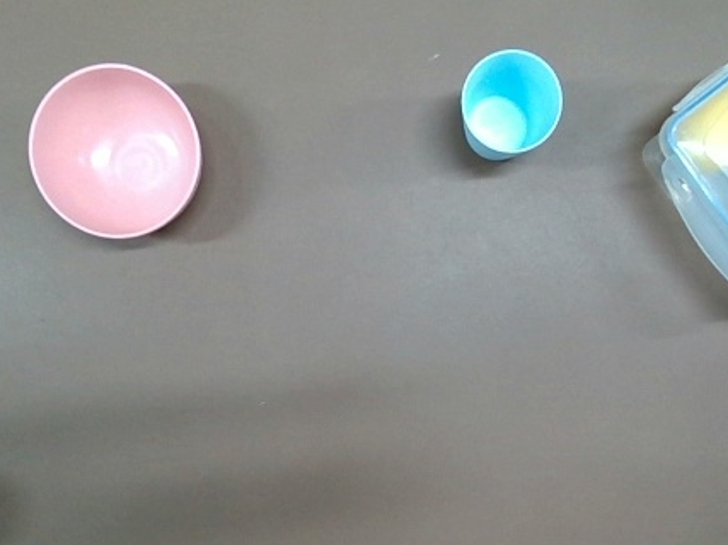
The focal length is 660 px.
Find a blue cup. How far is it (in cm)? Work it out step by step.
Position in the image: (512, 96)
Edge pixels: (512, 50), (512, 155)
Size in pixels = 155 − 50 = 105 px
Actual size ≈ 8.6 cm
Distance = focal length × actual size / size in pixels = 660 × 8.6 / 105 = 54.1 cm
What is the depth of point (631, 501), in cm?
60.9
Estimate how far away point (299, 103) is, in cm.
56.5
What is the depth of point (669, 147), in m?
0.513
